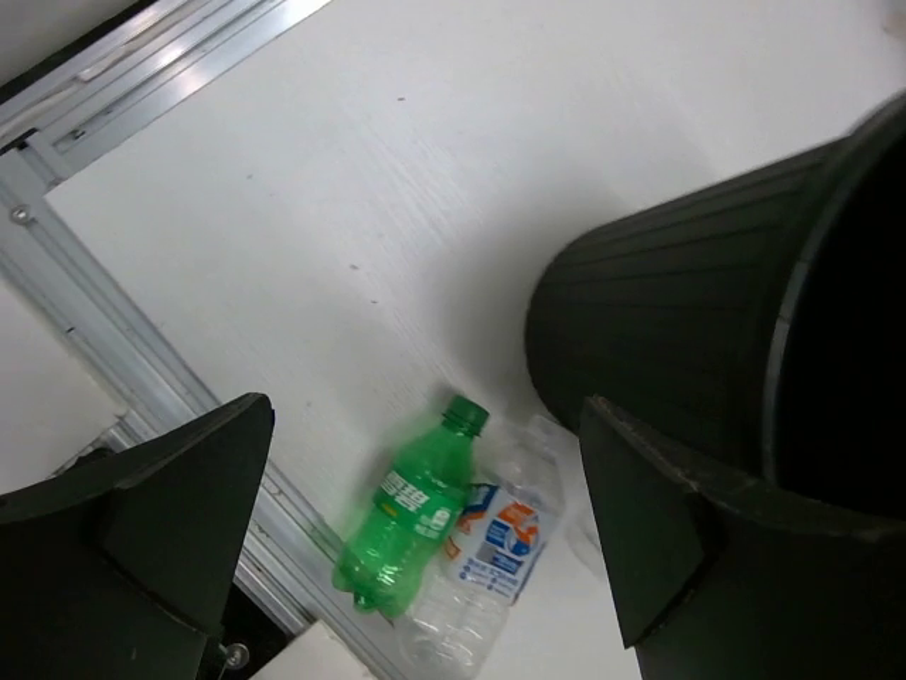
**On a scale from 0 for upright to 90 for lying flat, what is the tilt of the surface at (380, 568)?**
70°

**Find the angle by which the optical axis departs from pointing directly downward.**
15°

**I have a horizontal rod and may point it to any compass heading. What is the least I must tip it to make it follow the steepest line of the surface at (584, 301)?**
85°

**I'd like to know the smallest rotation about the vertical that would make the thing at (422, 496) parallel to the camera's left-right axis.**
61°

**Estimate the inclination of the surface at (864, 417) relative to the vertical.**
72°

